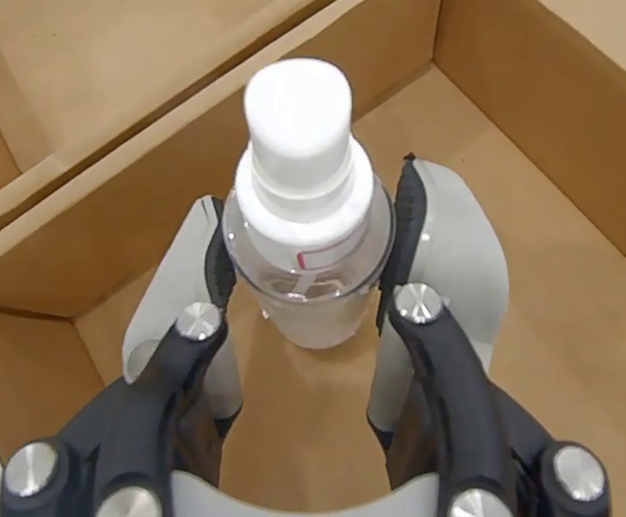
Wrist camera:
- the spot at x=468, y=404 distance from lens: 0.075 metres
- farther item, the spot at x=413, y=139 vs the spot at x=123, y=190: the spot at x=413, y=139
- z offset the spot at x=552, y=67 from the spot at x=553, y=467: 0.081 metres
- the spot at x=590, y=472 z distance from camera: 0.070 metres
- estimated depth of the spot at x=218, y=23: 0.231 metres
